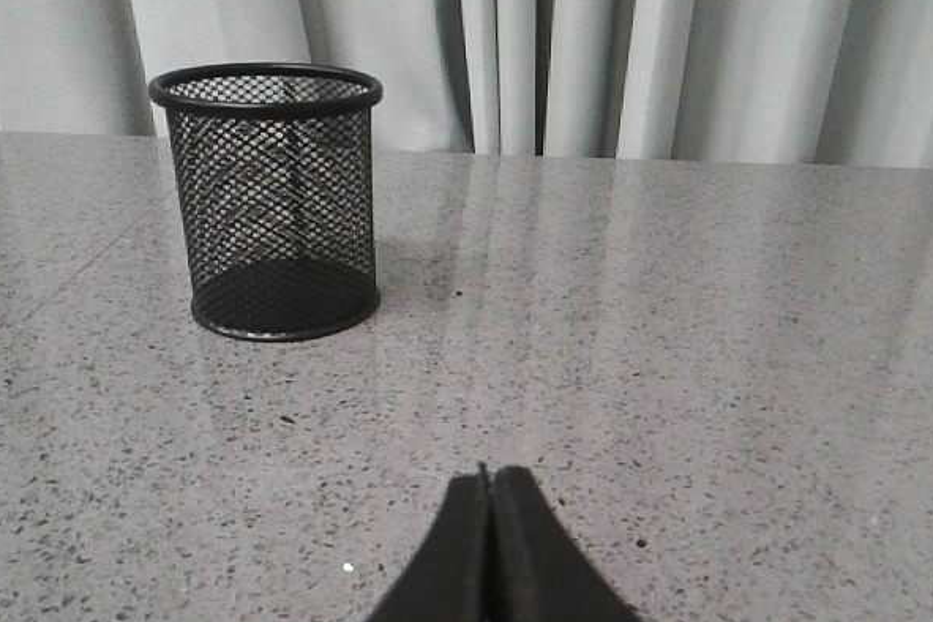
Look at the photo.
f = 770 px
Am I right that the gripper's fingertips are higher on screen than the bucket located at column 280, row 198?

nope

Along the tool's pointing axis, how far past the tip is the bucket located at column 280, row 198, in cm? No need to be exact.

19 centimeters

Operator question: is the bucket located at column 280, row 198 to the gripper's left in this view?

yep

